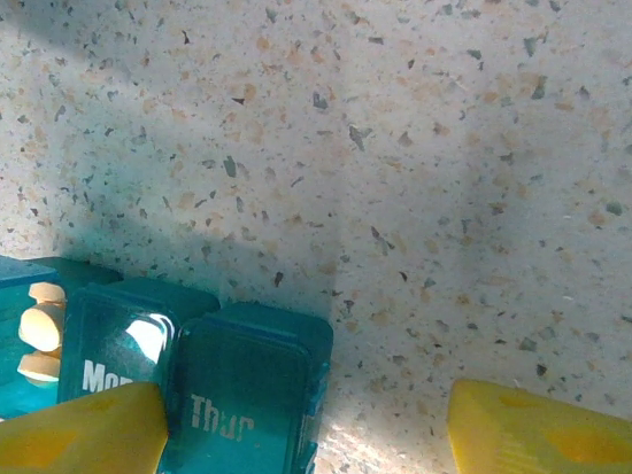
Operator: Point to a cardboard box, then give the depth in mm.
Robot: I can't see the cardboard box here.
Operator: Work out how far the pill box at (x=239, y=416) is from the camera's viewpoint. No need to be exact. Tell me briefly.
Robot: I'd say 87 millimeters.
